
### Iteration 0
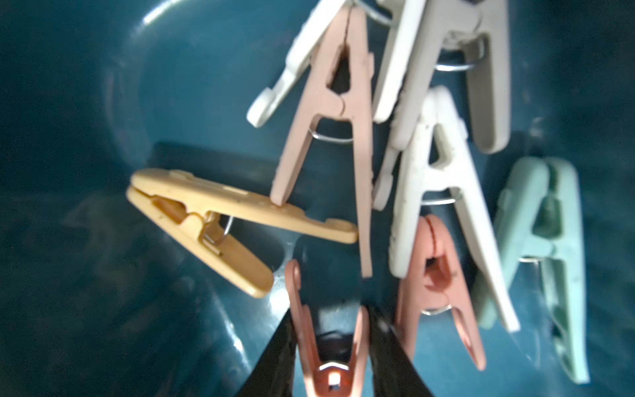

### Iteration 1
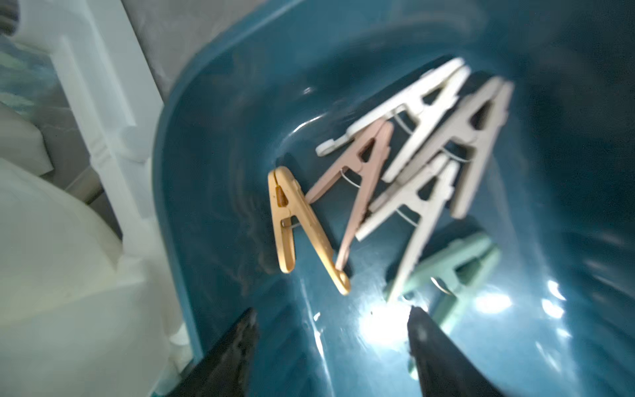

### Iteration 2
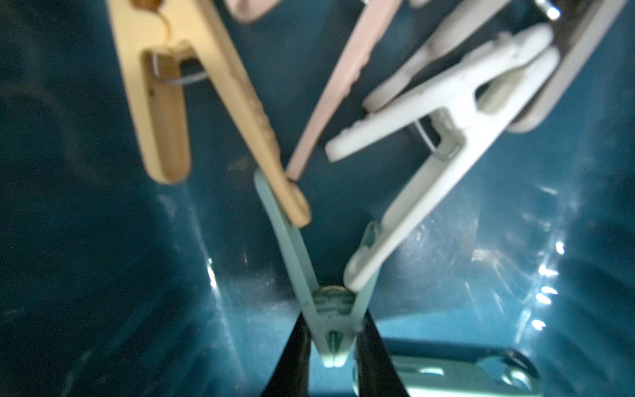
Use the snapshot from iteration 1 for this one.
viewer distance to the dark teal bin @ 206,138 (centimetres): 10.1
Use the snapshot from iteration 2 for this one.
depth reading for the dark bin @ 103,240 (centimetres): 5.9
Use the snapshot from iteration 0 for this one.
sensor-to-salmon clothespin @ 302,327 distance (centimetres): 8.3
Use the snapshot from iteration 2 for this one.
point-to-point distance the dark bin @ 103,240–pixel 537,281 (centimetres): 14.3
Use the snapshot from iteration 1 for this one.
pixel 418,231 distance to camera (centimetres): 11.1
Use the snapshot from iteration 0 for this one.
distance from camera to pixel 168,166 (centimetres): 8.2
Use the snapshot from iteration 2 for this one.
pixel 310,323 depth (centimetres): 7.5
